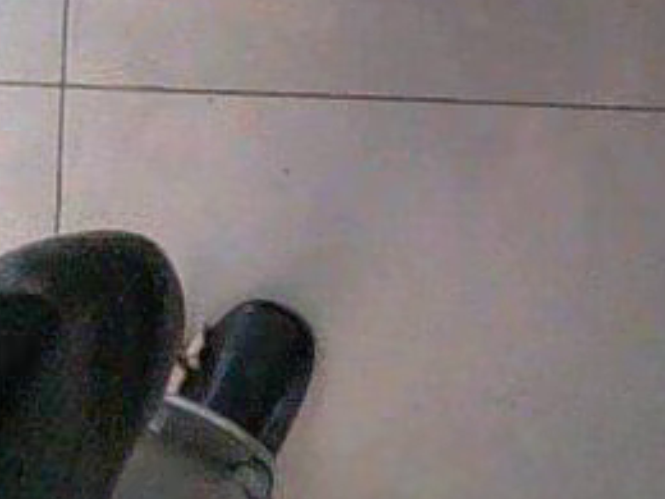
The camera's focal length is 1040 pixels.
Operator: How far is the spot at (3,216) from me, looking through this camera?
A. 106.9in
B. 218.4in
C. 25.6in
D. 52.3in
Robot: C
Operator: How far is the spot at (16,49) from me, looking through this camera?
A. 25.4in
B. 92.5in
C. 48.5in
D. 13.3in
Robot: A
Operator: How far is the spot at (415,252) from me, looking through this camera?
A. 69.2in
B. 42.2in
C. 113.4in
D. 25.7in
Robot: D
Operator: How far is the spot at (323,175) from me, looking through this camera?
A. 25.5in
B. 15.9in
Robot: A
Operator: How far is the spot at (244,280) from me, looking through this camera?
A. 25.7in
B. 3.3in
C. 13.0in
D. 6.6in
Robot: A
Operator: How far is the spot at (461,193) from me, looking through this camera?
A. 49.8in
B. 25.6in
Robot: B
